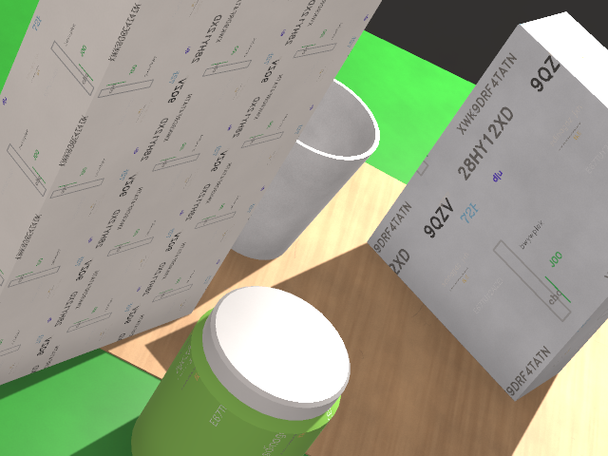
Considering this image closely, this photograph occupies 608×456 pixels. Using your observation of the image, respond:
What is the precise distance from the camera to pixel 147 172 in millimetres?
699

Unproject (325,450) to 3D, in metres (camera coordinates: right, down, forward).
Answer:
(0.013, 0.137, 0.854)

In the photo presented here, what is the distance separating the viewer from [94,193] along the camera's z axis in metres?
0.679

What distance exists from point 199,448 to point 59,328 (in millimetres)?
108

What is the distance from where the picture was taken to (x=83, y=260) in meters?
0.727

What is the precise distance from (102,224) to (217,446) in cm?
13.1

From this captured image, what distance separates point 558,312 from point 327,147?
0.192 meters

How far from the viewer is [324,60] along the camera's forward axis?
0.735 metres

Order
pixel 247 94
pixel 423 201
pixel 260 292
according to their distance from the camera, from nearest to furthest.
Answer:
pixel 247 94 < pixel 260 292 < pixel 423 201

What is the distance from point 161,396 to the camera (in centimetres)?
75.4

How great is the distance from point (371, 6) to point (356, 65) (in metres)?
0.463

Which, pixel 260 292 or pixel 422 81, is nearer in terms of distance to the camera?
pixel 260 292

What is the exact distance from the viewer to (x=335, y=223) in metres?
1.017

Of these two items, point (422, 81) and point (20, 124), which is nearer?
point (20, 124)

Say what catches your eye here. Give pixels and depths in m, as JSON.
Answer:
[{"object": "box", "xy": [515, 208], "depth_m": 0.926}]

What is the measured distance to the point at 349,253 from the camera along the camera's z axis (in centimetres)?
100.0

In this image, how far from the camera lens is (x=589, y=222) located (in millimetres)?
893

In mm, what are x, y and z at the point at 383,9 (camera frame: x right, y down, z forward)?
(84, -232, 1466)
